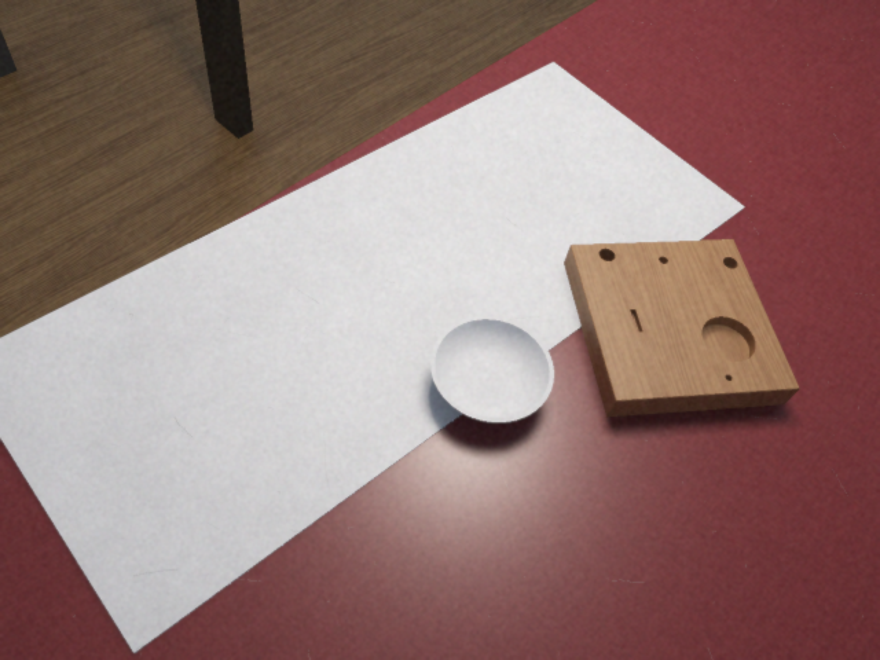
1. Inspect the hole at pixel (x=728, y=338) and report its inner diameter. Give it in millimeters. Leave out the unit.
39
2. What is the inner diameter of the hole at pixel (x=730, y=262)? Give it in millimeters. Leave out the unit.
12
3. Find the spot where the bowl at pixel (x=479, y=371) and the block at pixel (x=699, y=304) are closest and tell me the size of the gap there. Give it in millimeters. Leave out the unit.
37
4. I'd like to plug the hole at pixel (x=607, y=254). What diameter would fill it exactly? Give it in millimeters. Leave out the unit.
13
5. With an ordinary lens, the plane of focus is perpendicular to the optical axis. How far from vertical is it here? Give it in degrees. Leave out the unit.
55
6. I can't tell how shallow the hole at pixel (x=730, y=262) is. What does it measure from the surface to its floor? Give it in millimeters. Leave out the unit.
9
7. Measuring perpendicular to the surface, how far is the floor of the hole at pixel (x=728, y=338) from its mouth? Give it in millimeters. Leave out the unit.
10
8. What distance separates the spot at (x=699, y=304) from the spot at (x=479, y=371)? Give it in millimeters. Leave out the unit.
174
